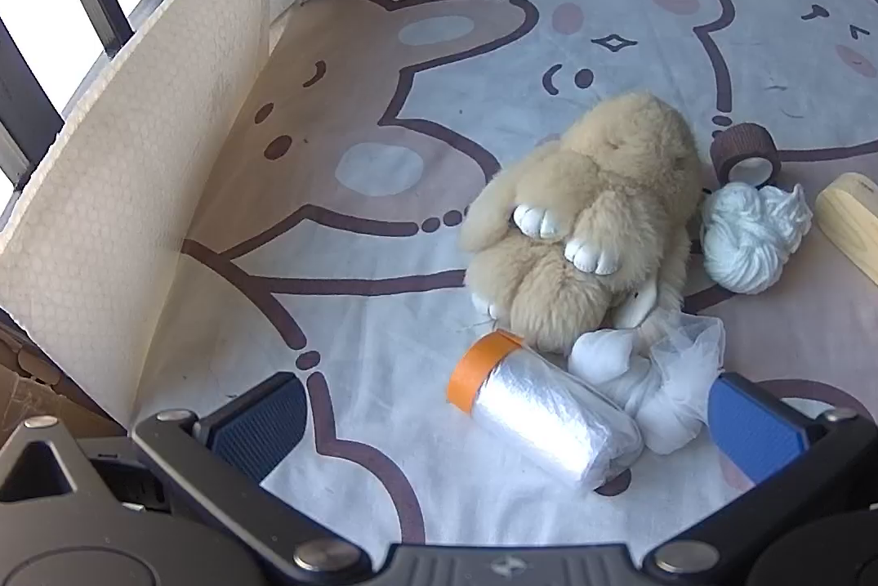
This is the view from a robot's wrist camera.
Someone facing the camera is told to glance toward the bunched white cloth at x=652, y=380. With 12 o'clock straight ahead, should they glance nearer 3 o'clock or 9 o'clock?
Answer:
9 o'clock.
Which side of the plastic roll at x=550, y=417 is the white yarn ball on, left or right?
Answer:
Right.
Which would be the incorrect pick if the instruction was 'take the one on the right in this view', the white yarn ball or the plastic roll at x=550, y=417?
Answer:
The plastic roll.
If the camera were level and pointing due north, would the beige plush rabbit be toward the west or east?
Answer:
East.
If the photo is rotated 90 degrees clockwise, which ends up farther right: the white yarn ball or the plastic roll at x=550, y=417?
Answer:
The white yarn ball.
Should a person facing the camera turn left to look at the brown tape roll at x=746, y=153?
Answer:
Yes.
